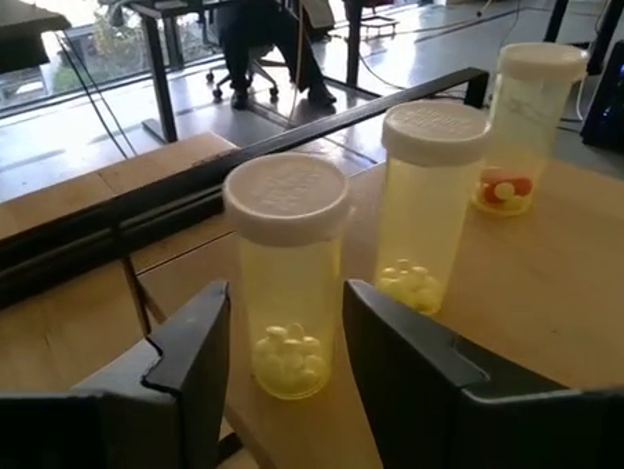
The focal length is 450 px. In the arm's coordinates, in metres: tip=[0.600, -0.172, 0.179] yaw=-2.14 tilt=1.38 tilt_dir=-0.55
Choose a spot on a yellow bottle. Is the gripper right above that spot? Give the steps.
Yellow bottle: at (287, 188)
Going straight down, the gripper lands at: (294, 296)
Offset right in the picture ≈ -0.001 m
Offset up in the picture ≈ 0.004 m
Picture right, in the arm's axes = (cos(yaw), sin(yaw)) = (cos(-2.14), sin(-2.14)) = (-0.539, -0.842)
Picture up, in the arm's axes = (-sin(yaw), cos(yaw)) = (0.842, -0.539)
Move = offset right × picture right + offset up × picture up = -0.001 × (-0.539, -0.842) + 0.004 × (0.842, -0.539) = (0.004, -0.001) m
New position = tip + move = (0.600, -0.172) + (0.004, -0.001) = (0.604, -0.173) m
Length of the move = √(0.004² + (-0.001)²) = 0.004 m
Lined up (within 0.02 m)? 0.004 < 0.02, so yes
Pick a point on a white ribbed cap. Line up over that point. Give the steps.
White ribbed cap: at (532, 61)
Going straight down, the gripper lands at: (294, 296)
Offset right in the picture ≈ 0.086 m
Offset up in the picture ≈ 0.072 m
Picture right, in the arm's axes = (cos(yaw), sin(yaw)) = (cos(-2.14), sin(-2.14)) = (-0.539, -0.842)
Picture up, in the arm's axes = (-sin(yaw), cos(yaw)) = (0.842, -0.539)
Move = offset right × picture right + offset up × picture up = 0.086 × (-0.539, -0.842) + 0.072 × (0.842, -0.539) = (0.014, -0.111) m
New position = tip + move = (0.600, -0.172) + (0.014, -0.111) = (0.614, -0.283) m
Length of the move = √(0.014² + (-0.111)²) = 0.112 m
Lined up already (within 0.02 m)? 0.112 ≥ 0.02, so no
